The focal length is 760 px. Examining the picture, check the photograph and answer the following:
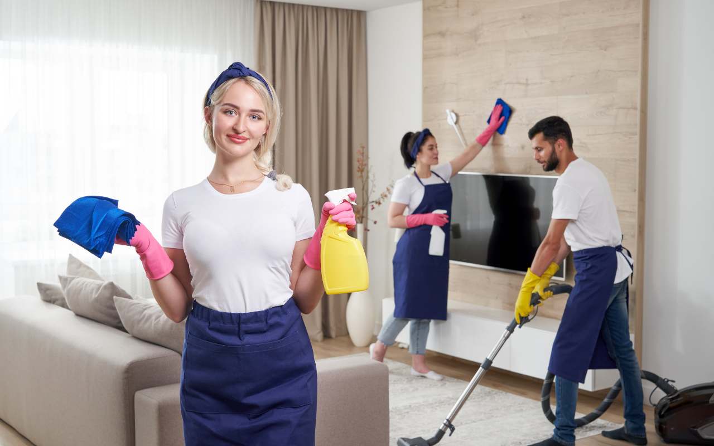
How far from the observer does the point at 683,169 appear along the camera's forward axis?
4027mm

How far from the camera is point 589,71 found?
14.4 feet

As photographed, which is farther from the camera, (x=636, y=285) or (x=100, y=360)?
(x=636, y=285)

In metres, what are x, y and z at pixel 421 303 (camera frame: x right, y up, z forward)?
(0.41, -0.51, 4.82)

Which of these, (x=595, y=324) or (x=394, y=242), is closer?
(x=595, y=324)

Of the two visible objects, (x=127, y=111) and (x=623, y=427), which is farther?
(x=127, y=111)

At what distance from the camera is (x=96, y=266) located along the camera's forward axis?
5.18m

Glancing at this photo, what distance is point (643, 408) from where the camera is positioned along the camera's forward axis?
13.2 ft

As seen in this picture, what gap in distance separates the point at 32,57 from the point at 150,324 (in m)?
2.76

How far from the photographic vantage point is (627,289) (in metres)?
3.67

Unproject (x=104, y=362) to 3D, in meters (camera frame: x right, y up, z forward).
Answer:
(-0.93, -0.51, 2.80)

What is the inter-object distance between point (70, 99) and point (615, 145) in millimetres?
3440

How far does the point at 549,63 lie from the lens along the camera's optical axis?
4.62m

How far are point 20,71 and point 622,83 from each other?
3651 mm

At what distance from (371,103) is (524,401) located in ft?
9.42

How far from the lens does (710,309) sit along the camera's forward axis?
3.95 meters

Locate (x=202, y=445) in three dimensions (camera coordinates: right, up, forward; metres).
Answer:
(-0.37, -0.53, 1.81)

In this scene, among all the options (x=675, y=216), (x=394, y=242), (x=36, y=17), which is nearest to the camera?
(x=675, y=216)

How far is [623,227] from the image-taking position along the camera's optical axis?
423 cm

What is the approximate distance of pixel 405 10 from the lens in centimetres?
582

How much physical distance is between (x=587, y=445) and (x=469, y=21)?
2917 millimetres

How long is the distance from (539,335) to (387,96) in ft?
8.11

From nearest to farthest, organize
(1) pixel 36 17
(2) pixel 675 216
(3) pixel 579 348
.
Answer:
(3) pixel 579 348
(2) pixel 675 216
(1) pixel 36 17
